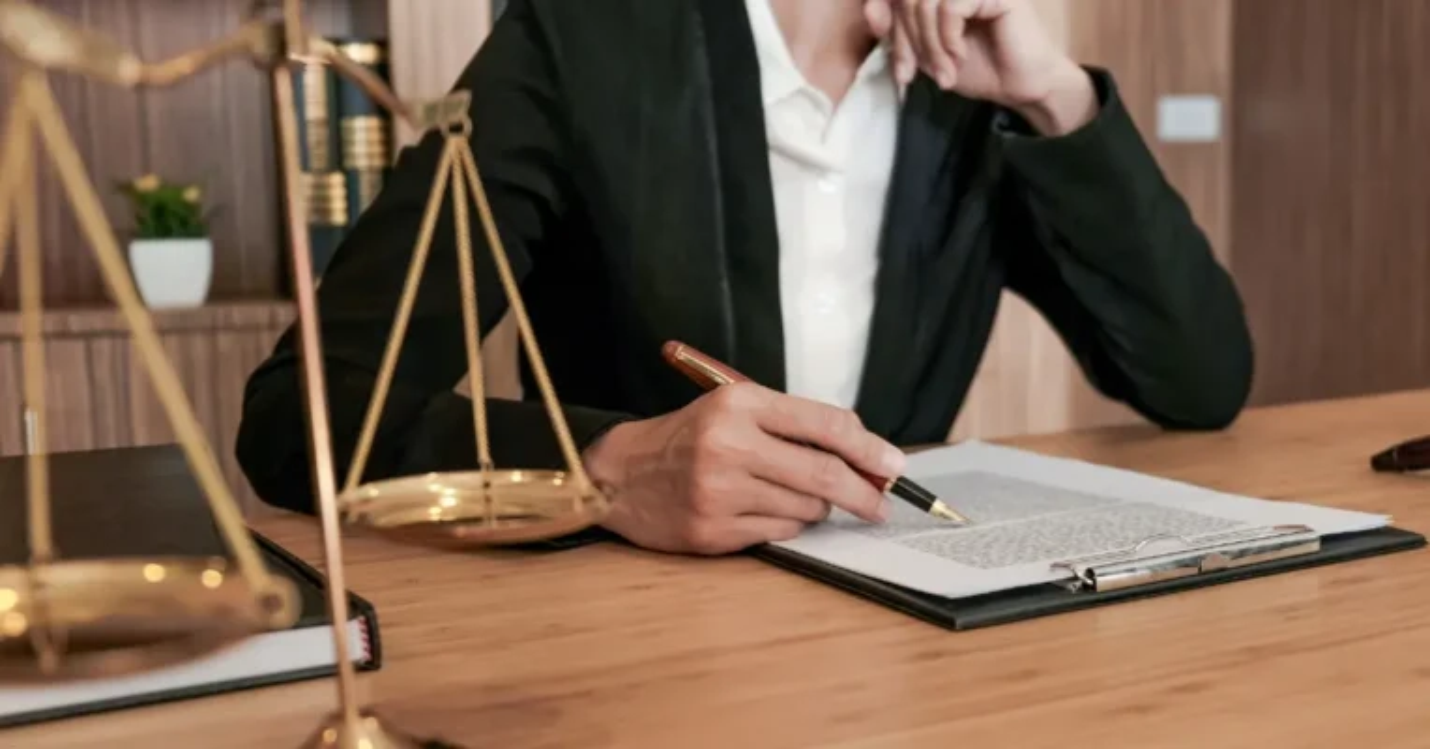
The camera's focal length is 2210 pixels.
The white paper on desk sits 1.061 metres from the camera.
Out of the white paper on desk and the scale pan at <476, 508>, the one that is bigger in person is the white paper on desk.
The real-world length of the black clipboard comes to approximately 0.283 metres.
